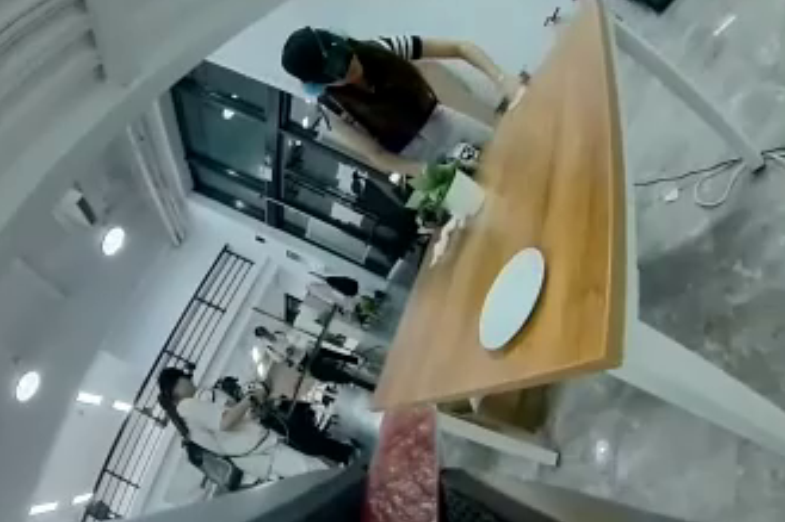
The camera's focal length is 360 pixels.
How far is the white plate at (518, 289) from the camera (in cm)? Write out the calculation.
Physical size ≈ 16.0 cm
Edge pixels: (486, 348), (536, 250)
Size in pixels = √((536 - 486)² + (348 - 250)²) = 110 px
Distance from the camera = focal length × physical size / size in pixels = 360 × 16.0 / 110 = 52.4 cm
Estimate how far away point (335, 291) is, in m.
7.024
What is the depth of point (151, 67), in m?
1.822
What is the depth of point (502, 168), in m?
0.899
